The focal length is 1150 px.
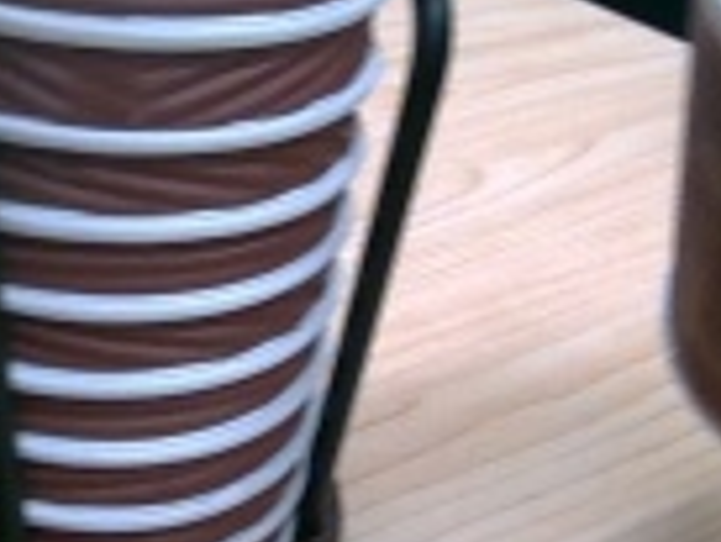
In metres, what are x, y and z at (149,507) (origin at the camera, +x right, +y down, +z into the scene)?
(-0.036, 0.040, 0.188)

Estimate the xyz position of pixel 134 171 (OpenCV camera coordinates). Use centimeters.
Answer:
(-3.1, -1.4, 15.8)

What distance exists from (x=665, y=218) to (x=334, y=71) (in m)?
0.277

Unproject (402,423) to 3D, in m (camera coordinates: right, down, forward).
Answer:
(0.010, 0.040, 0.293)

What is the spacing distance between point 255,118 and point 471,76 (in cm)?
37.3

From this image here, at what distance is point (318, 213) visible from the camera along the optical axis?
0.185 m

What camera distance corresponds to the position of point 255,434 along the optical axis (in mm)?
194

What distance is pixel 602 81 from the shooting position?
543 millimetres

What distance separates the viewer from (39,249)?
0.529 feet

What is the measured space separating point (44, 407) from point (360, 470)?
0.374ft

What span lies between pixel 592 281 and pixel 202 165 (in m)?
0.235

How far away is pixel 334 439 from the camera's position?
225 millimetres

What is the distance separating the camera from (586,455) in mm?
293

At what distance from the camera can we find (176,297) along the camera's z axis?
169 millimetres

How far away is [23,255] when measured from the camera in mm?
162

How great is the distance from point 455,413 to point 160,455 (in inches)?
5.23

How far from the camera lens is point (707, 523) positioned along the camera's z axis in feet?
0.908

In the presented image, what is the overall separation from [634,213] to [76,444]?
289 mm
